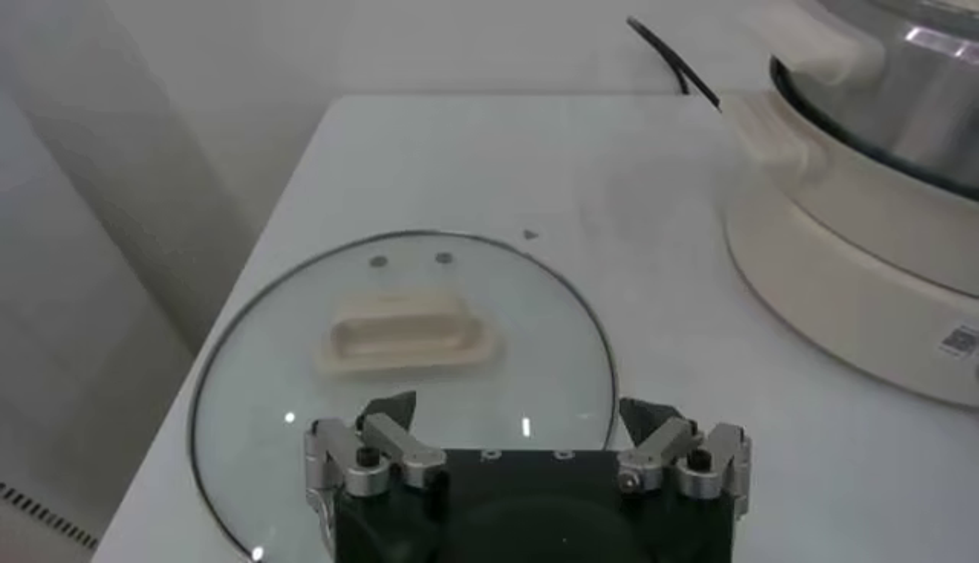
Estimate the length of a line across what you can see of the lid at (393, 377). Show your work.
Physical size: about 28.4 cm
Edges: (192, 459), (582, 302)
Size in the image = sqrt((582 - 192)^2 + (459 - 302)^2) = 420 px
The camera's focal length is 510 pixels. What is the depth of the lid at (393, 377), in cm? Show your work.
Distance from the camera = focal length * physical size / size in the image = 510 * 28.4 / 420 = 34.5 cm
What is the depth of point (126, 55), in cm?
59.8
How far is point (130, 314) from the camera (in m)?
0.680
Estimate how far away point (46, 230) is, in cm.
55.5
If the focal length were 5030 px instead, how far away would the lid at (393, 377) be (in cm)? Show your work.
Distance from the camera = focal length * physical size / size in the image = 5030 * 28.4 / 420 = 340.1 cm
